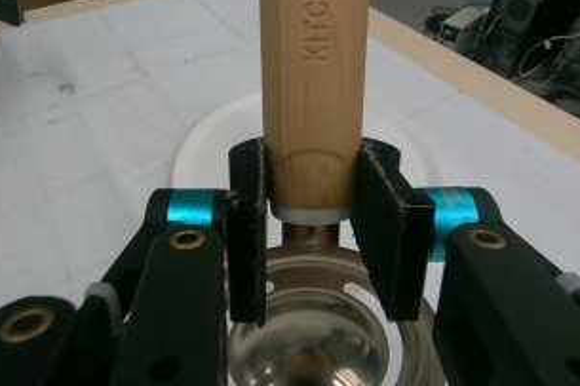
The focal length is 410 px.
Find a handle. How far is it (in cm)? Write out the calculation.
Pixel: (312, 52)
Edges: (263, 77), (364, 77)
Apparent span = 364 - 263 = 101 px
Actual span ≈ 2.3 cm
Depth = focal length × actual span / apparent span = 410 × 2.3 / 101 = 9.3 cm
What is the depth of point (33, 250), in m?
0.282
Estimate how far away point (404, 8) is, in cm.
201.6
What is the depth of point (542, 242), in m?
0.280
